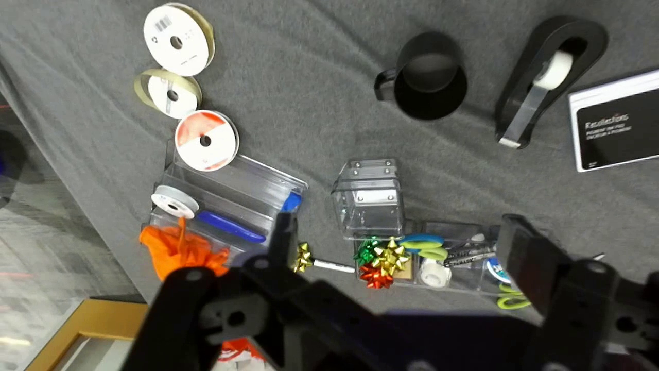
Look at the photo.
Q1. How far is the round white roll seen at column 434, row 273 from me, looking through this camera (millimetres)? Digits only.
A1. 705

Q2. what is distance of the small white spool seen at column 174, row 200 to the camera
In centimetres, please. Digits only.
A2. 68.2

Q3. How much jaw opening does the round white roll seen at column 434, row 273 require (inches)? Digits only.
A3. 2.4

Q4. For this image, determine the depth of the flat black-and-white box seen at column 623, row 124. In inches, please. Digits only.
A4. 19.8

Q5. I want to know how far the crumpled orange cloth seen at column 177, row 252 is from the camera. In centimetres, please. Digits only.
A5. 69.5

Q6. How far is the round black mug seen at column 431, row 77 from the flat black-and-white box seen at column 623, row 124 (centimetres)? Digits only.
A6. 26.4

